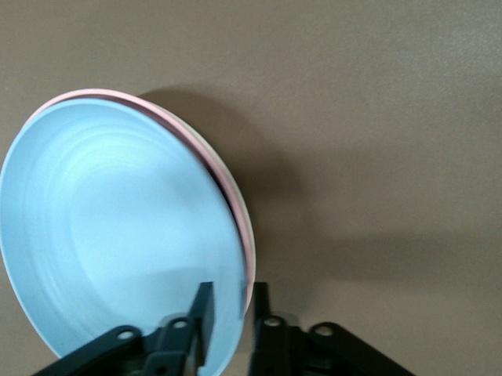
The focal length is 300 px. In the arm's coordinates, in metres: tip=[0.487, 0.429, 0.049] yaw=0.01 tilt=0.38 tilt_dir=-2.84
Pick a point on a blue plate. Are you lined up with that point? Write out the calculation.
Blue plate: pixel (118, 222)
Where the gripper would land: (241, 288)
Offset right in the image ≈ -0.096 m
Offset up in the image ≈ 0.026 m
Image right, in the arm's axes = (cos(yaw), sin(yaw)) = (cos(0.01), sin(0.01)) = (1.000, 0.010)
Image up, in the arm's axes = (-sin(yaw), cos(yaw)) = (-0.010, 1.000)
Move = offset right × image right + offset up × image up = -0.096 × (1.000, 0.010) + 0.026 × (-0.010, 1.000) = (-0.096, 0.025) m
Goal = tip + move = (0.487, 0.429) + (-0.096, 0.025) = (0.391, 0.454) m
Length of the move = √((-0.096)² + 0.025²) = 0.099 m
Lined up (within 0.02 m)? 0.099 ≥ 0.02, so no
